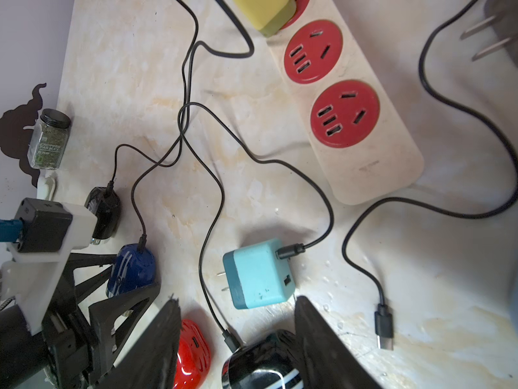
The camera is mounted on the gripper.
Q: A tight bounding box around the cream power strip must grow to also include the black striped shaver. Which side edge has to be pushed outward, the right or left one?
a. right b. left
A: b. left
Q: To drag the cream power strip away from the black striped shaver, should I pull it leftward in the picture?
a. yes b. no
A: b. no
